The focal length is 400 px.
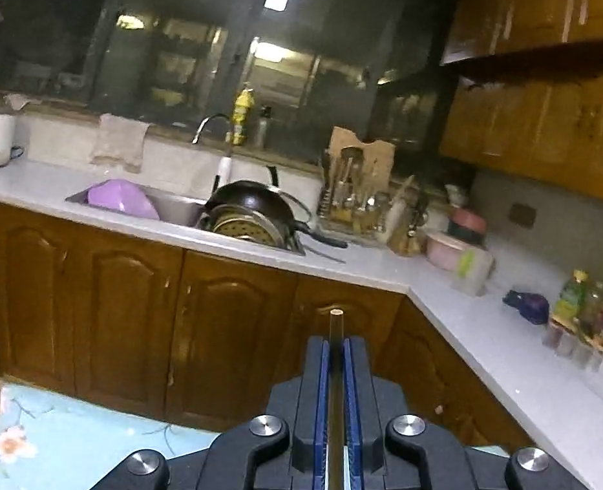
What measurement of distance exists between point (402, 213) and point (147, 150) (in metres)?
1.105

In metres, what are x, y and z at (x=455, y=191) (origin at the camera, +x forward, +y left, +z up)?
(1.829, -0.749, 0.262)

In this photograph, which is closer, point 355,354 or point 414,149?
point 355,354

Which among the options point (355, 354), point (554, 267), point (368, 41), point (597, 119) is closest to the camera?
point (355, 354)

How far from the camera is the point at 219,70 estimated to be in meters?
1.648

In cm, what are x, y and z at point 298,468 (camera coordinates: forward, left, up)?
(6.8, 0.1, -4.3)

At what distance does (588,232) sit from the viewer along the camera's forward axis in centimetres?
113.8

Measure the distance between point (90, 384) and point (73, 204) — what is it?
0.624 m

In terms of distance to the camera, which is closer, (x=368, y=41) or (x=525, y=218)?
(x=525, y=218)

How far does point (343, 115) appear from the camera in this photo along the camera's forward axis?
1769 millimetres

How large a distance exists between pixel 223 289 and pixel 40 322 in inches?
26.32

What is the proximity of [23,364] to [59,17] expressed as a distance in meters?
1.558

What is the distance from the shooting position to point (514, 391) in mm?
682

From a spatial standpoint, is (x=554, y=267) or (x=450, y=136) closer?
(x=554, y=267)

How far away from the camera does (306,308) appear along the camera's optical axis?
4.059 feet

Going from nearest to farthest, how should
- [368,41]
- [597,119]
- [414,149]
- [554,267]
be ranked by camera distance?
[597,119] < [554,267] < [368,41] < [414,149]

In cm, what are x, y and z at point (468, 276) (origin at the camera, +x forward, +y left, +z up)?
(130.1, -57.8, -11.2)

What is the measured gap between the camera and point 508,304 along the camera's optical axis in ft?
4.339

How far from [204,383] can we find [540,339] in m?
1.091

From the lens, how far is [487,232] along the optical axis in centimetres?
173.7

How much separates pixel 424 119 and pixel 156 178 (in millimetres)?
1279

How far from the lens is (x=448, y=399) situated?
910 mm

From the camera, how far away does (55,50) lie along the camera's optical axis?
1.486 metres
